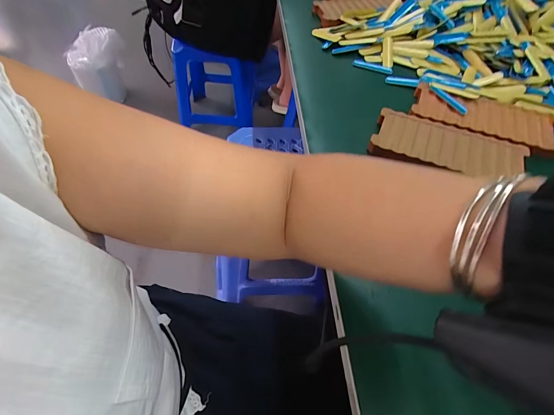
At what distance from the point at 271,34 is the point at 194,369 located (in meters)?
1.030

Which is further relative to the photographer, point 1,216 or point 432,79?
point 432,79

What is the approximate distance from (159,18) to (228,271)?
30.19 inches

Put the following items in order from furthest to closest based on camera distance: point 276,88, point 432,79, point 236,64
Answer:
point 276,88, point 236,64, point 432,79

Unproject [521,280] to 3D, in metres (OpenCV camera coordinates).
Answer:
(0.103, 0.031, 0.131)

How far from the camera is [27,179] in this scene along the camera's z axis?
0.138m

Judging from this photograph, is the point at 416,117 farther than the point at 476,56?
No

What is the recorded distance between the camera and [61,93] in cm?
16.0

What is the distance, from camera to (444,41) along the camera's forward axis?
49.0cm

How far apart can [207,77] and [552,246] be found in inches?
52.39

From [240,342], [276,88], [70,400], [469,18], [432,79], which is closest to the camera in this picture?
[70,400]

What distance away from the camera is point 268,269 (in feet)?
2.749

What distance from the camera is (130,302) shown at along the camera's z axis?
202 millimetres

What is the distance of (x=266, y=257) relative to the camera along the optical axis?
0.245 meters

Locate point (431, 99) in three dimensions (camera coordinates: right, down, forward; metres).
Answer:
(0.210, -0.148, 0.425)

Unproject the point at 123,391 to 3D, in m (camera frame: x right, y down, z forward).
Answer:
(-0.092, 0.110, 0.180)

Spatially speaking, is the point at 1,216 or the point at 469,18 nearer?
the point at 1,216

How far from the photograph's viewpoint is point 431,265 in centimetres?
16.0

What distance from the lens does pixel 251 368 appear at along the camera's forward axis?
37.0 centimetres

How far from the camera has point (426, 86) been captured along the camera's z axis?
43.6 cm

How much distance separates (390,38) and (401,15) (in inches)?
1.98

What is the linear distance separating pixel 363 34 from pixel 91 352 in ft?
1.806

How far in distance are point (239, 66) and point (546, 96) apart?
3.133ft
